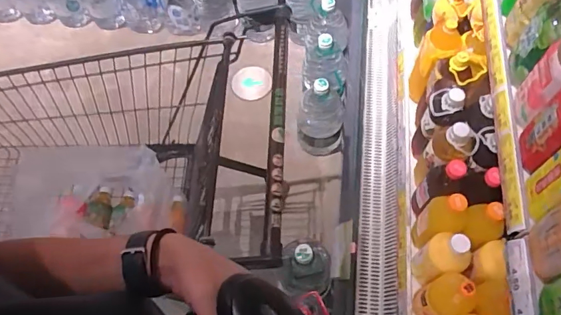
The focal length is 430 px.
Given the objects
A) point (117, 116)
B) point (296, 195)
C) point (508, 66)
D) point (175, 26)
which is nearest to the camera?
point (508, 66)

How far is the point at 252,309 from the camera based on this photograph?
352mm

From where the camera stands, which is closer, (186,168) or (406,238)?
(406,238)

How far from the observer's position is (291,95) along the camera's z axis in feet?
5.97

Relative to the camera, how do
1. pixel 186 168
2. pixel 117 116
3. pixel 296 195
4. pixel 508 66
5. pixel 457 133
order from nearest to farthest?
1. pixel 508 66
2. pixel 457 133
3. pixel 117 116
4. pixel 186 168
5. pixel 296 195

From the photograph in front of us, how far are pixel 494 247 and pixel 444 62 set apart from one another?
17.97 inches

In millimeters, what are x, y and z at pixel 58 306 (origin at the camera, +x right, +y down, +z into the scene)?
(-160, 107, 321)

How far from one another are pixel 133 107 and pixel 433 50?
0.77m

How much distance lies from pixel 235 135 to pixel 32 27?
108.4 cm

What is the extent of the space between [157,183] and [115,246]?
0.59 meters

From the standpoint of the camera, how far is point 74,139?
3.723ft

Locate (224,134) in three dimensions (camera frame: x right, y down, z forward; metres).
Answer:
(-0.207, -0.087, 1.649)

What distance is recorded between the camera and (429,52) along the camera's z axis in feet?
3.67

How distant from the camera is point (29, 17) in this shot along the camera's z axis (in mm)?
1917

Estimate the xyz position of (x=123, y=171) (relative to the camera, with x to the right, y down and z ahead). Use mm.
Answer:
(-363, 33, 1029)

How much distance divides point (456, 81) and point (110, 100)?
0.81 meters

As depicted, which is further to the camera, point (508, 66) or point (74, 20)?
point (74, 20)

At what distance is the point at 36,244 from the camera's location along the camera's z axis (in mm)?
449

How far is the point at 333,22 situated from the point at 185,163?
81.6 cm

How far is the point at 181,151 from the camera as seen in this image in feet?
4.05

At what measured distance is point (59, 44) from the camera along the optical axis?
1967 mm

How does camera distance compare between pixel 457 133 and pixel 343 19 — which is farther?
pixel 343 19

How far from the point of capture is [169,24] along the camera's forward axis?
73.86 inches
